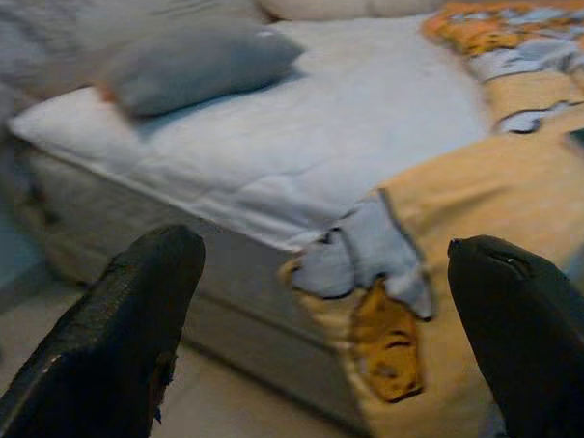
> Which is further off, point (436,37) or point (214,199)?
That would be point (436,37).
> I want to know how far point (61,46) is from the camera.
That's 1036 millimetres.
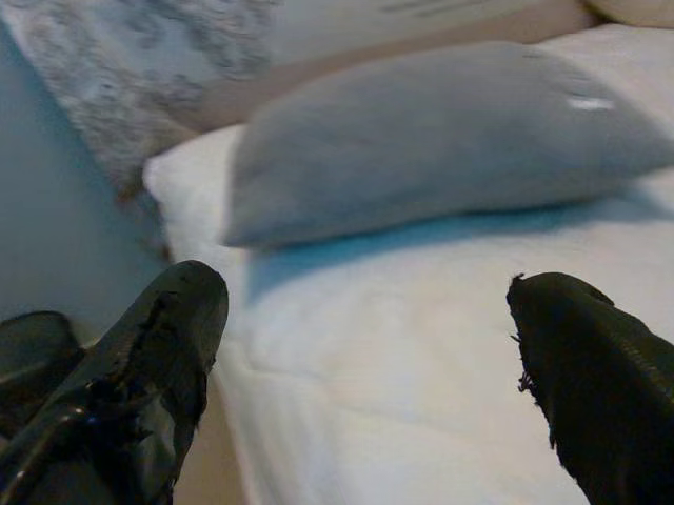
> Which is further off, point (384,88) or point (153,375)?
That would be point (384,88).
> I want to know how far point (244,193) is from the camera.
That's 362 millimetres.
